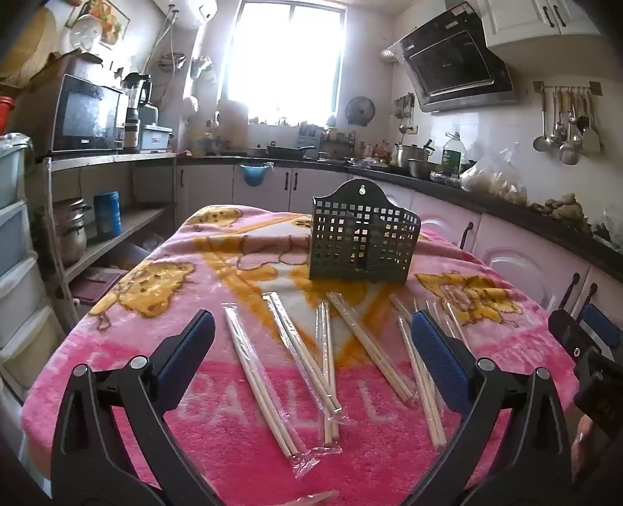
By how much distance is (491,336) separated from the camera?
10.10 inches

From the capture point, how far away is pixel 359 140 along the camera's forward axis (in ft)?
6.92

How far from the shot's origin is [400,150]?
1411 millimetres

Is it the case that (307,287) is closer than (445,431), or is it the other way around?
(445,431)

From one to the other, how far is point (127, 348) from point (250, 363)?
137 mm

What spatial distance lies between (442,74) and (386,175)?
88.2 cm

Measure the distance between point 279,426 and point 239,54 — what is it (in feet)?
8.79

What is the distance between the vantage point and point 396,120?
1.95 metres

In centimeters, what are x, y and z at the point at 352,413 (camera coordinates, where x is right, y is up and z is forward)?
(3.5, -13.7, 16.3)

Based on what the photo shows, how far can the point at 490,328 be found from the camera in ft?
0.90

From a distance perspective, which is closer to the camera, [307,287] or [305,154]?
[307,287]

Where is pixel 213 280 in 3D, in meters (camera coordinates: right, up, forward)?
(-0.148, -0.049, 0.343)

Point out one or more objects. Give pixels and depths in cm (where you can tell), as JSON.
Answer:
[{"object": "microwave", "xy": [88, 115]}, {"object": "pink blanket", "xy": [241, 440], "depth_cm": 12.9}, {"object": "dark perforated utensil holder", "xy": [364, 236], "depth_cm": 37.1}]

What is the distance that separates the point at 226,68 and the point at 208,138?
81.3 centimetres

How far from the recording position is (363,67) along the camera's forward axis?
1870 millimetres

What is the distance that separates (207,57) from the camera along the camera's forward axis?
5.078ft

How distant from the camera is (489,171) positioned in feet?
2.06

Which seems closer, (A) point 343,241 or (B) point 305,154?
(A) point 343,241
